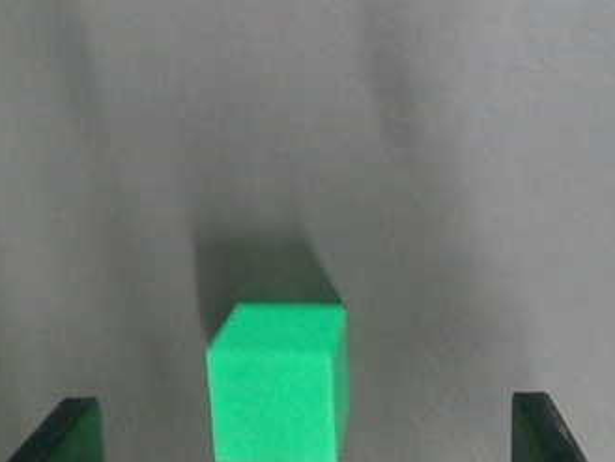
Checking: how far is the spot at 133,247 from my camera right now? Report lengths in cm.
23.6cm
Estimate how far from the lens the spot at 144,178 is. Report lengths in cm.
22.9cm
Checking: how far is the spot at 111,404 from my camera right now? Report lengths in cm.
25.3cm
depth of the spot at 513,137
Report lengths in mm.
209mm
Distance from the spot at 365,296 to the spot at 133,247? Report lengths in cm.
7.5cm
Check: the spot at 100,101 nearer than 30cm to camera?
yep
